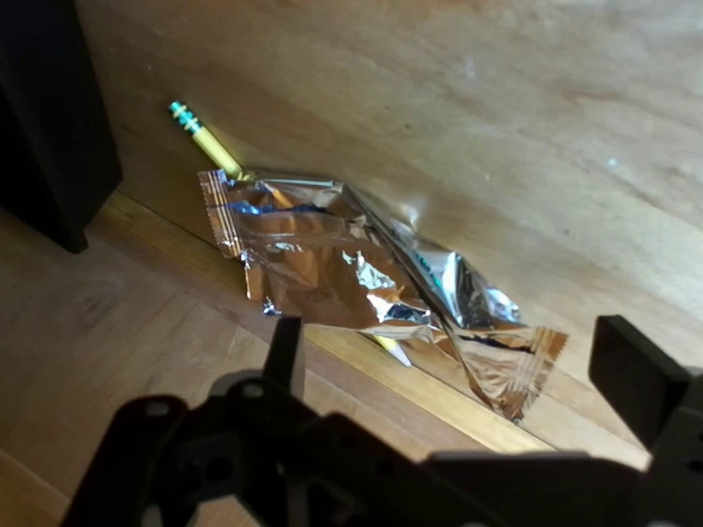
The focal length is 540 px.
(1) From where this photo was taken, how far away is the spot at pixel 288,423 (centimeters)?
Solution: 9.7
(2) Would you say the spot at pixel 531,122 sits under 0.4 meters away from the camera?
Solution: Yep.
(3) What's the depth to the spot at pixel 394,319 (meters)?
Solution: 0.247
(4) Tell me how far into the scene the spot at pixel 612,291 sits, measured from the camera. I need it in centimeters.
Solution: 18.0
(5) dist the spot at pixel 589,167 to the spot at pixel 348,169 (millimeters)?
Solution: 87
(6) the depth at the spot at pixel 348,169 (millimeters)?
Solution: 206
